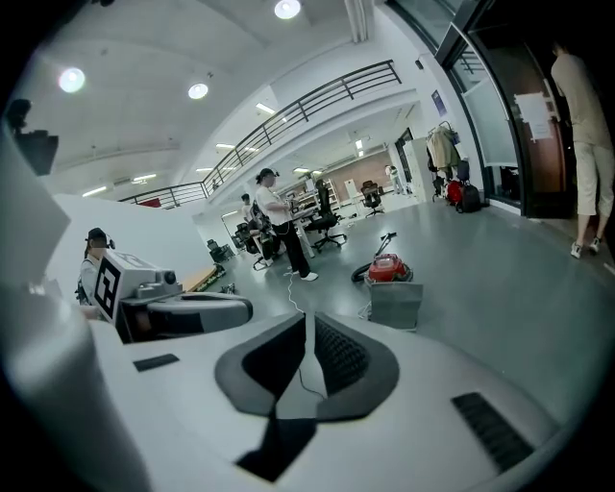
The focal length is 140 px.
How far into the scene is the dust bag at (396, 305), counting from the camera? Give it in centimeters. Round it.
72 cm
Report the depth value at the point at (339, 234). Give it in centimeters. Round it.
300 cm
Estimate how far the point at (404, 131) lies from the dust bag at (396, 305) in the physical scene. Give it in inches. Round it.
272 in
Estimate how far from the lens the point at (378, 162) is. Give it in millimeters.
5921 mm
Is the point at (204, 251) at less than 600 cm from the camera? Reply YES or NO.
YES
